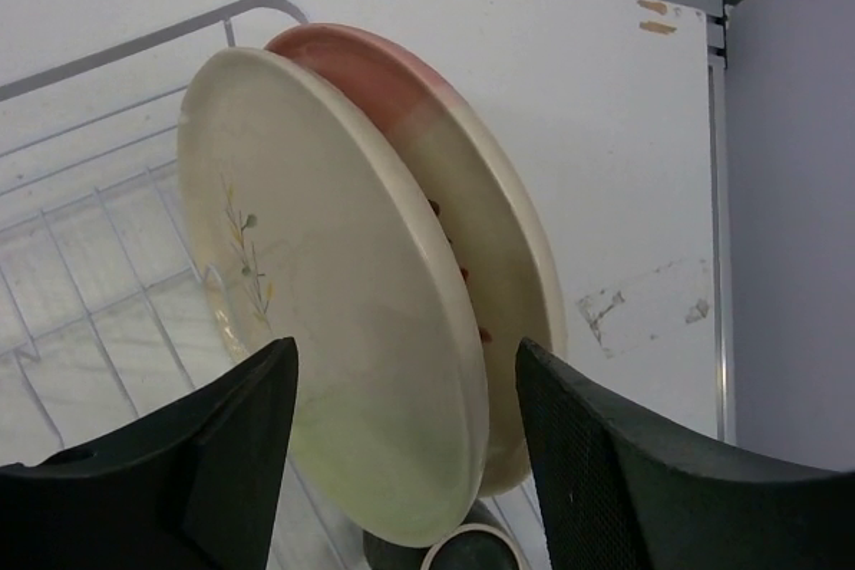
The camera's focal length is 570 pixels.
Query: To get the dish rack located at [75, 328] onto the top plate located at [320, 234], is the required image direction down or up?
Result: Up.
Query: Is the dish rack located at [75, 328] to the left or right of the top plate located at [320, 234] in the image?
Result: Left.
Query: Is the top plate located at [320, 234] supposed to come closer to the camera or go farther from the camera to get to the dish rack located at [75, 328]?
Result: Farther.
